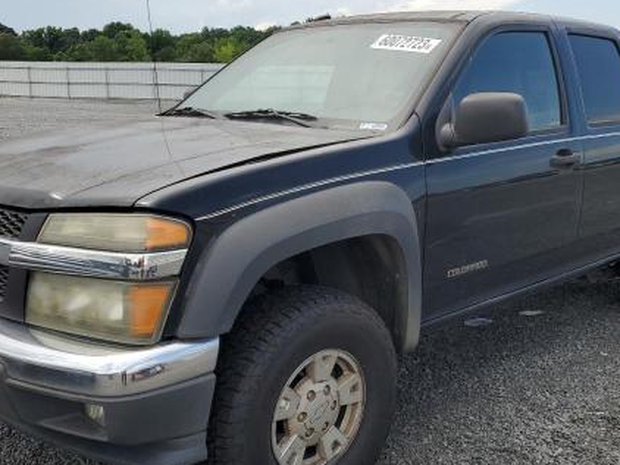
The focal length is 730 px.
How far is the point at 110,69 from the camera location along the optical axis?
3617 centimetres

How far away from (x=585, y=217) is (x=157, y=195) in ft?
8.28

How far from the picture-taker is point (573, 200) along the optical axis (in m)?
3.67

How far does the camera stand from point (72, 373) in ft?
6.63

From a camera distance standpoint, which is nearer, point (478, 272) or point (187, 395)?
point (187, 395)

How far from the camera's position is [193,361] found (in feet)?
6.85

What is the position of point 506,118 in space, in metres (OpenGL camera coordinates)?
(0.75, 0.44, -2.81)

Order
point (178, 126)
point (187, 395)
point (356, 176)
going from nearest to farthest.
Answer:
point (187, 395), point (356, 176), point (178, 126)

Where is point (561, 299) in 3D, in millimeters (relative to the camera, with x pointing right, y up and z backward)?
(1801, -483, -5173)

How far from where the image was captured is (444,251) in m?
2.98

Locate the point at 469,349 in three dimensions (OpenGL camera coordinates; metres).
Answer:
(0.91, -0.67, -4.15)

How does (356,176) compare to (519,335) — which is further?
(519,335)

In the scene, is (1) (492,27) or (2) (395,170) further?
(1) (492,27)

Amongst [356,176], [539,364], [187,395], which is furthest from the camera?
[539,364]

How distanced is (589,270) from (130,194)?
9.31ft

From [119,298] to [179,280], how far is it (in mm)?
174

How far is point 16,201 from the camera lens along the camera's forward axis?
89.5 inches

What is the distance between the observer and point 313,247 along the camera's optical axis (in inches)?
95.4

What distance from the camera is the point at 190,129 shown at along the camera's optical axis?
306 cm

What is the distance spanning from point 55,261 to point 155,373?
0.44m

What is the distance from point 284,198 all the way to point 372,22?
159 cm

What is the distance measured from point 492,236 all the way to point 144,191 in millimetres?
1657

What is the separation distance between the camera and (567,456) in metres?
2.95
